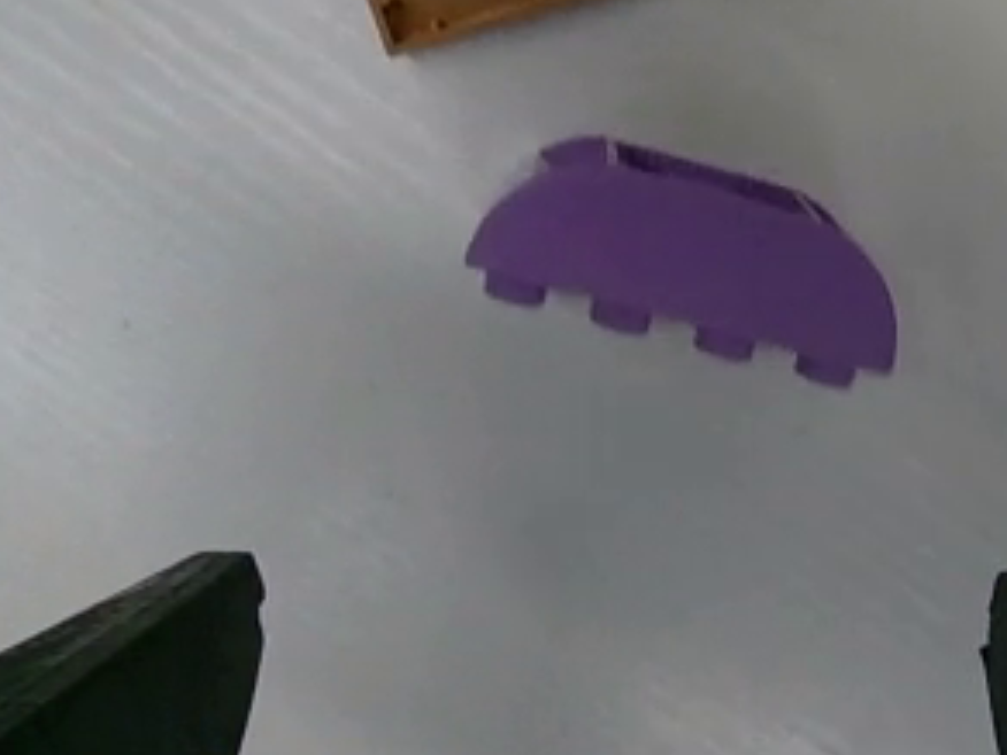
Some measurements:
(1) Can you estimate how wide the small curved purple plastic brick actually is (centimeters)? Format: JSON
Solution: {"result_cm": 2.1}
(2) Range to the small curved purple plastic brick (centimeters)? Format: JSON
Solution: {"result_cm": 18.9}
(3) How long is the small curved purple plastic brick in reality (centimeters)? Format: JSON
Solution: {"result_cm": 5.8}
